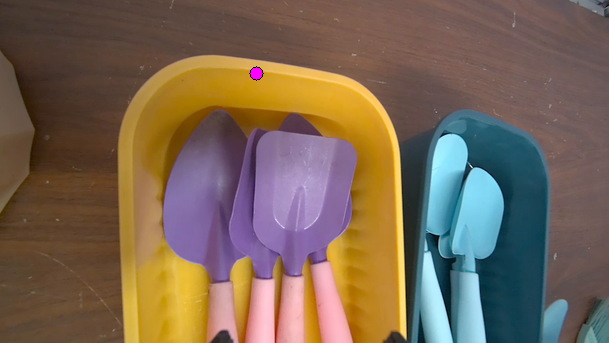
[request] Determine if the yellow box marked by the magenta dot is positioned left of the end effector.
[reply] yes
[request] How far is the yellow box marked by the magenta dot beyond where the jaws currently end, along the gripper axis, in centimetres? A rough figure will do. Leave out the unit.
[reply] 9
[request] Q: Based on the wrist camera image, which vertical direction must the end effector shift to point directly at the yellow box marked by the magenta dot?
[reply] up
